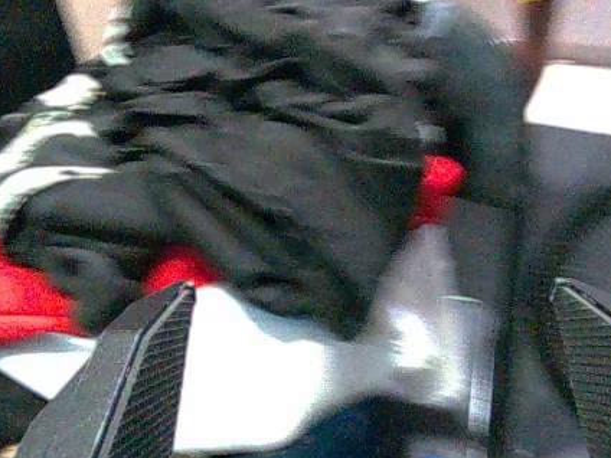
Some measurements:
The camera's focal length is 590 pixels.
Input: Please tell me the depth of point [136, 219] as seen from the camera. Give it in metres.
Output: 0.271
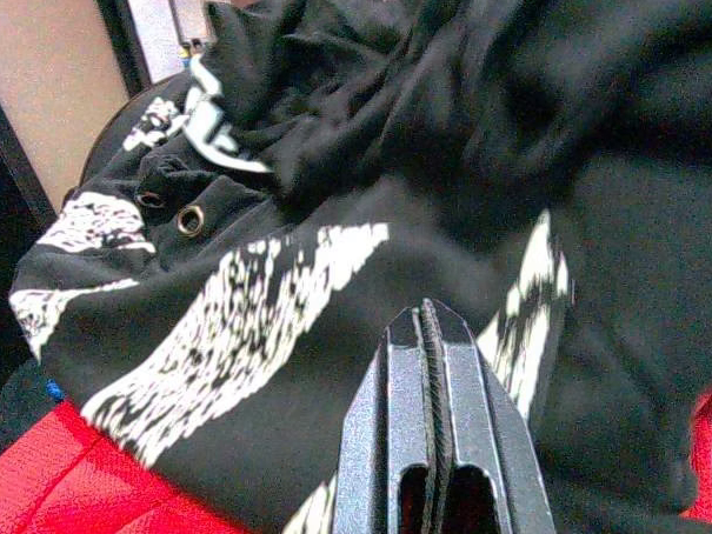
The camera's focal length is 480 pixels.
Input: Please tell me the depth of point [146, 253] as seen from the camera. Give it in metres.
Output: 0.214
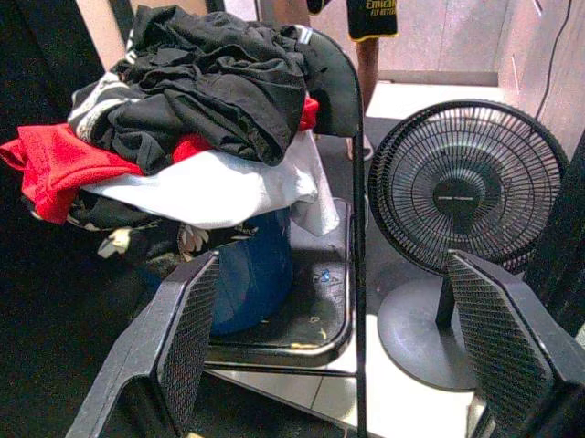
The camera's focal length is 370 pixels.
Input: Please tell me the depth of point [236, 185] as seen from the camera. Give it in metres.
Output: 0.376
